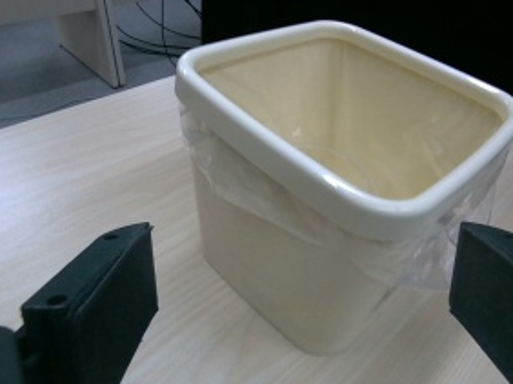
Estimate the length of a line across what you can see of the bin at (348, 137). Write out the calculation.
Physical span ≈ 21.2 cm
Opposite edges: (256, 309), (378, 34)
Span in pixels = √((378 - 256)² + (309 - 34)²) = 301 px
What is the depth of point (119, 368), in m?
0.080
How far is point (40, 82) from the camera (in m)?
1.715
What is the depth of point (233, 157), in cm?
19.7
